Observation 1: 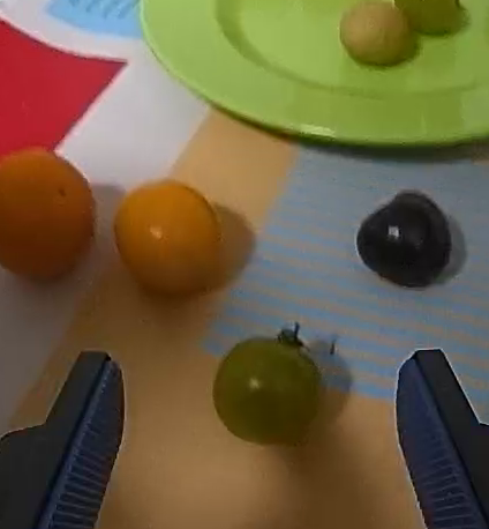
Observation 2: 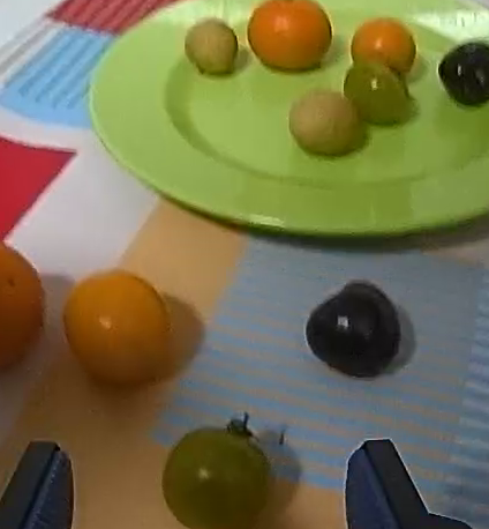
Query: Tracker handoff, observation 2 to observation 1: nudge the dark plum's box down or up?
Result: up
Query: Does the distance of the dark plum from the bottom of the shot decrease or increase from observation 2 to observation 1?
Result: increase
